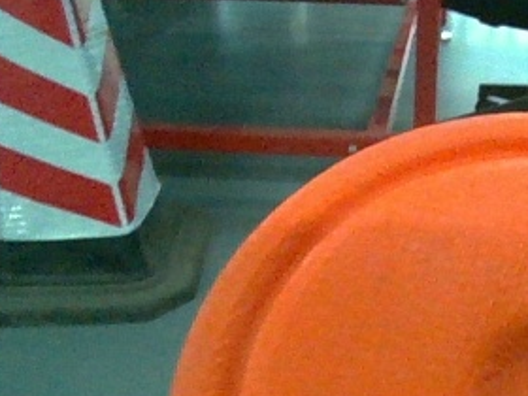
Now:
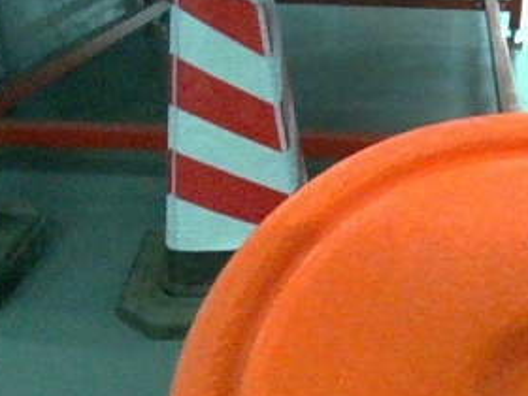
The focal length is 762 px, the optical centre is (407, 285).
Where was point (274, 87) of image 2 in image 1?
[89, 78]
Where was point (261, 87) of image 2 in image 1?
[73, 78]
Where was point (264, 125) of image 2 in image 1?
[79, 115]
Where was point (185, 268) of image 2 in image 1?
[12, 257]
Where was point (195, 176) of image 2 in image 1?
[14, 166]
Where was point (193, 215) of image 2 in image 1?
[15, 205]
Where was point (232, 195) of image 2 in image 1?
[52, 185]
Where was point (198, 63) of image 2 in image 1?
[7, 54]
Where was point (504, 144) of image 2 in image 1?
moved
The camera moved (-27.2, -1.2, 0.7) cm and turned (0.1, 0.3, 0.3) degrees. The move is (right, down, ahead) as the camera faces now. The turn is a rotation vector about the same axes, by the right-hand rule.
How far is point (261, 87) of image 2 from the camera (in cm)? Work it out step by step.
Same point in image 1: (73, 78)
Lens distortion: small
With the camera's turn undone = (73, 78) rotated by (-0.1, -0.3, -0.3) degrees = (67, 81)
Parallax in x = 67 - 261 = -194 px
Pixels from centre = 67 - 407 = -340 px
Depth = (focal length * move right - pixels from centre * move ahead) / parallax = (762 * (-27.2) - (-340) * 0.7) / (-194) = (-20726.4 - (-238)) / (-194) = -20488.4 / (-194) = 105.6 cm
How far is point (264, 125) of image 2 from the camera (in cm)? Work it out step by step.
Same point in image 1: (79, 115)
Lens distortion: small
With the camera's turn undone = (79, 115) rotated by (-0.1, -0.3, -0.3) degrees = (74, 118)
Parallax in x = 74 - 264 = -190 px
Pixels from centre = 74 - 407 = -333 px
Depth = (focal length * move right - pixels from centre * move ahead) / parallax = (762 * (-27.2) - (-333) * 0.7) / (-190) = (-20726.4 - (-233.1)) / (-190) = -20493.3 / (-190) = 107.9 cm
